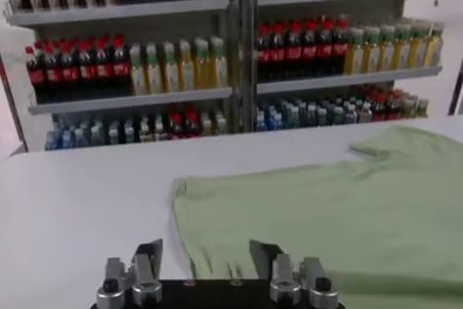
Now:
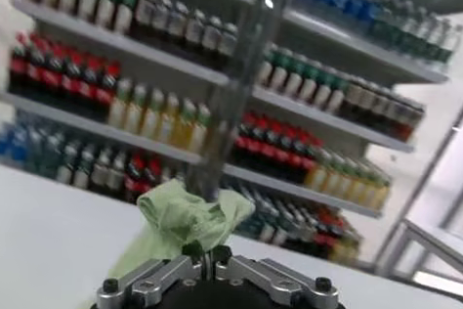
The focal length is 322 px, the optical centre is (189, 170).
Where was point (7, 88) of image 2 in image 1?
[37, 100]
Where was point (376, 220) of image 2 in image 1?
[436, 76]
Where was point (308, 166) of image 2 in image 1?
[341, 52]
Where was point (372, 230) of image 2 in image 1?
[435, 89]
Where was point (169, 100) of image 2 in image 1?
[180, 46]
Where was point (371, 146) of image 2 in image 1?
[407, 1]
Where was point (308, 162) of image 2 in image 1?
[340, 48]
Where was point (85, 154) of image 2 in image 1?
[126, 129]
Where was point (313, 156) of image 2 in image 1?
[343, 40]
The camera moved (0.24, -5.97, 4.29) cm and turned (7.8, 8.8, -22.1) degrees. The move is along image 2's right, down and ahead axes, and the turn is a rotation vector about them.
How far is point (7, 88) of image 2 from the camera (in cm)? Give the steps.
In image 1: (37, 100)
Lens distortion: small
Corrected for the turn = (37, 100) rotated by (-7.8, -8.8, 22.1) degrees = (11, 76)
Parallax in y = 76 - 88 = -12 px
Pixels from centre = 76 - 170 = -94 px
Depth = (focal length × move down - pixels from centre × move ahead) / parallax = (322 × (-5.97) - (-94) × 4.29) / (-12) = (-1922.34 - (-403.26)) / (-12) = -1519.08 / (-12) = 126.6 cm
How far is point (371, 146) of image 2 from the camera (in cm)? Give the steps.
In image 1: (407, 1)
Lens distortion: small
Corrected for the turn = (407, 1) rotated by (-7.8, -8.8, 22.1) degrees = (367, 137)
Parallax in y = 137 - 146 = -9 px, too small to triangulate
Depth ≈ 186.6 cm
